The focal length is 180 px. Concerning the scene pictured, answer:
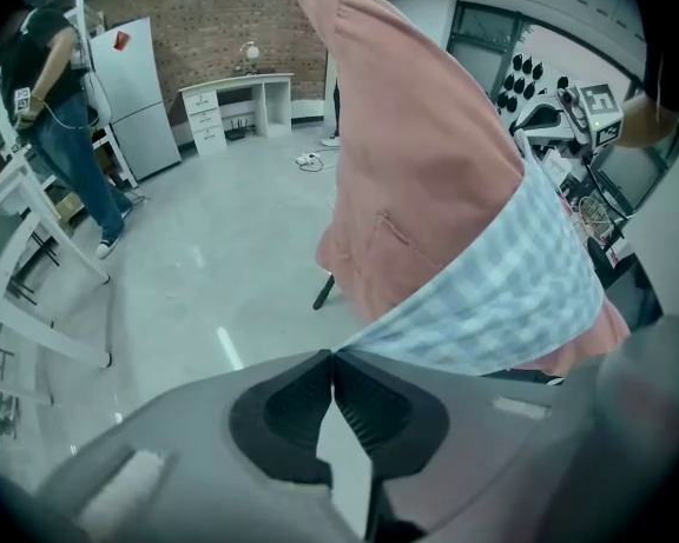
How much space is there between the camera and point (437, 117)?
4.17 inches

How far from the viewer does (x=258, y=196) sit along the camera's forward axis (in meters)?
1.049

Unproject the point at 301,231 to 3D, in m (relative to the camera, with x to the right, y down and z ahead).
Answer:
(-0.202, -0.213, 0.914)

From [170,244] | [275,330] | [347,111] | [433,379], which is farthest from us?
[170,244]

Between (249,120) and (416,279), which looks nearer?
(416,279)

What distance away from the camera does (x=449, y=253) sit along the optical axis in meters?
0.172

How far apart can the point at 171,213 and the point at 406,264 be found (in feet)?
4.694

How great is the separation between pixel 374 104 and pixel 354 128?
0.137 feet

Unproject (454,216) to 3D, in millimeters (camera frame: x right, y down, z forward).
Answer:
(110, -51, 150)

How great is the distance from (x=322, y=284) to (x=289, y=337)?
0.848 ft

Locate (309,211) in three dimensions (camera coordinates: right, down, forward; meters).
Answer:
(-0.176, -0.356, 1.008)

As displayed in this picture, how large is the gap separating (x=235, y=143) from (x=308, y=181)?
135.3 centimetres

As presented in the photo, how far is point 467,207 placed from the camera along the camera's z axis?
13.7 cm

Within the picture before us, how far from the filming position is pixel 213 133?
129.1 cm

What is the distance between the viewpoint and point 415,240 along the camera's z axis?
0.198 metres

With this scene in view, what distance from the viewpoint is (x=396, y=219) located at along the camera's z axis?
0.204 m

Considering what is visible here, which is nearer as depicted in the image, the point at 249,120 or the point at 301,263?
the point at 301,263

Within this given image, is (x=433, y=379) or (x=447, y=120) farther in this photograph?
(x=447, y=120)

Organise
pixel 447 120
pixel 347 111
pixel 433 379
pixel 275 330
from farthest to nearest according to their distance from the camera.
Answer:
pixel 275 330, pixel 347 111, pixel 447 120, pixel 433 379

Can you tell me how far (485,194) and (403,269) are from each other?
130 mm

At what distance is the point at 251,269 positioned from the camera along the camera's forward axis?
2.469 ft

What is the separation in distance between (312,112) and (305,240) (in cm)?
269.1

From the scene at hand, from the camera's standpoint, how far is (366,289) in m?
0.313
